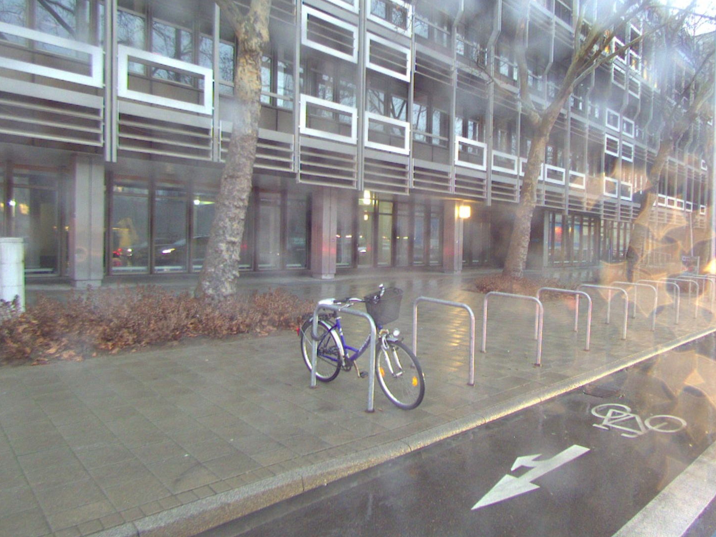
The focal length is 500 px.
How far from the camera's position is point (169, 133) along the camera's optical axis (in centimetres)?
1273

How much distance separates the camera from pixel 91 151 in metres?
11.7

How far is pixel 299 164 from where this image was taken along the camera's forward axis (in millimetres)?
14307

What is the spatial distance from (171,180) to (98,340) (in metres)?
10.8

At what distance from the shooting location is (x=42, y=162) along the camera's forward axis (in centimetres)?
1354

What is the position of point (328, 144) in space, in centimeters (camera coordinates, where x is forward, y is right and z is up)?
(1500, -89, 362)

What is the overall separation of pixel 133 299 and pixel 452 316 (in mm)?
5839

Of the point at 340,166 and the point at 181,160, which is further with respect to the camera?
the point at 340,166

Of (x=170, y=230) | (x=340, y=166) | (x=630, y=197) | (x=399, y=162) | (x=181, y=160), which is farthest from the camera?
(x=630, y=197)

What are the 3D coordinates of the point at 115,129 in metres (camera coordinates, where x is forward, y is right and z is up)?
(10.84, -5.31, 2.92)

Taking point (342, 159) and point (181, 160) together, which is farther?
point (342, 159)

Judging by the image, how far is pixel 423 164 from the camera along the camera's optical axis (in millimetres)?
18001

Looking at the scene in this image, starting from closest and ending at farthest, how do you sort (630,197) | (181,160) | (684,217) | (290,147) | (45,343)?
(45,343), (181,160), (290,147), (630,197), (684,217)

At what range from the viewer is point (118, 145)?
1097 cm

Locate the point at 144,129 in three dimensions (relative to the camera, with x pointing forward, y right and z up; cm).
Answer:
(1233, -532, 334)

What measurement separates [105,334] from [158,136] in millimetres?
7605

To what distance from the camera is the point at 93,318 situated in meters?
7.08

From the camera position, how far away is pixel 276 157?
44.8 ft

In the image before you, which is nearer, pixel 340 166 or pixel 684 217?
pixel 340 166

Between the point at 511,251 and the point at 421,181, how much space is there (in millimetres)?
5415

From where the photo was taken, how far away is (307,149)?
48.4 feet

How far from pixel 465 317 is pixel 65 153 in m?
10.1

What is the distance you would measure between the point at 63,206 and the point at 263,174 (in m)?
5.59
